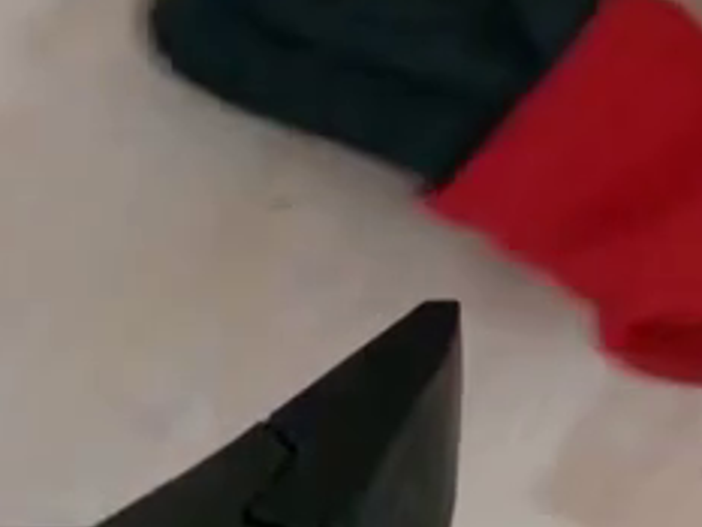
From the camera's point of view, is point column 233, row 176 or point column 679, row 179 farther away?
point column 233, row 176
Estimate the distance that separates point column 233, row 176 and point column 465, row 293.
2.2 in
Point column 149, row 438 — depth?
8.4 in
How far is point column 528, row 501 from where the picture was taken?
8.8 in
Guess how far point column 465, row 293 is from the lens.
8.6 in
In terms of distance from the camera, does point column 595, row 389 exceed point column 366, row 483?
yes
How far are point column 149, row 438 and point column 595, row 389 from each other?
3.9 in
